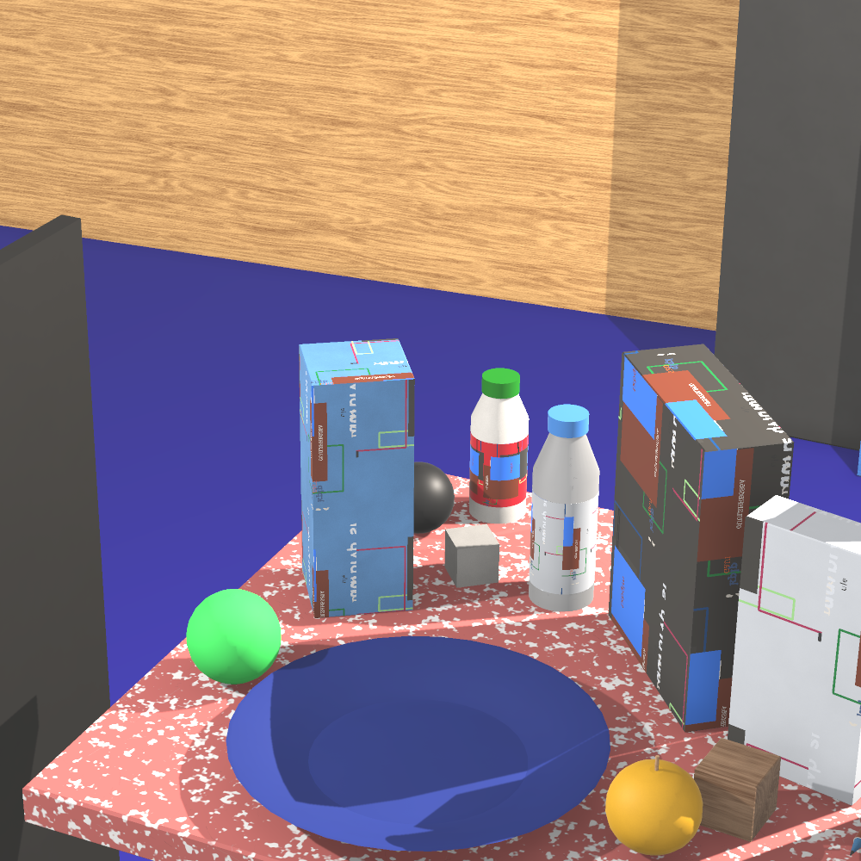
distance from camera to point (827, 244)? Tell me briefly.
Roughly 354 cm.
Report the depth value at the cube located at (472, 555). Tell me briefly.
172 cm or so.
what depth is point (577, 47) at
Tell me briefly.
Depth: 397 cm.
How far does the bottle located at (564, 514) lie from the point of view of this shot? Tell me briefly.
About 166 cm from the camera.
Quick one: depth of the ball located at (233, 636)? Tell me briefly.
Around 156 cm.
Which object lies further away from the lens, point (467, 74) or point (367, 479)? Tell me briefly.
Point (467, 74) is further away.
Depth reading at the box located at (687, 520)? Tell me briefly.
Close to 150 cm.
